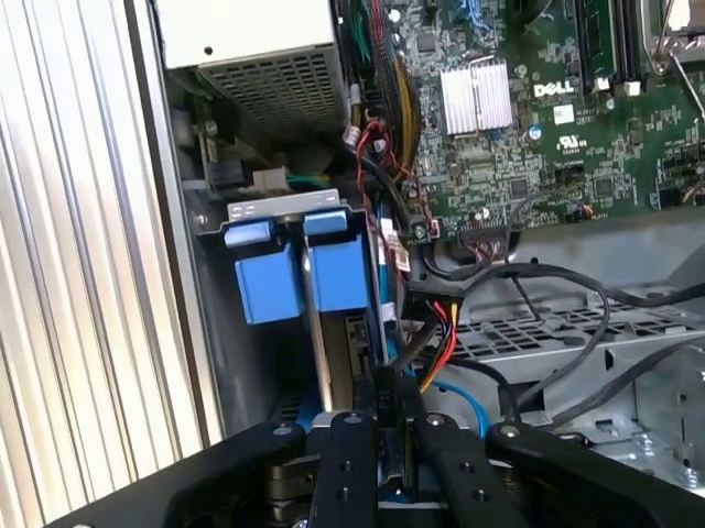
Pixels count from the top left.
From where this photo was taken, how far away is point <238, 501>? 94 mm
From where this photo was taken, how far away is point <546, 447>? 96 mm
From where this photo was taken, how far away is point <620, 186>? 302 mm
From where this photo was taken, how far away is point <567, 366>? 231 mm
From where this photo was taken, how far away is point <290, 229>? 181 mm
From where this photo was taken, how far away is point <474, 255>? 311 mm
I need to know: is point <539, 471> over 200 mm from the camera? Nope
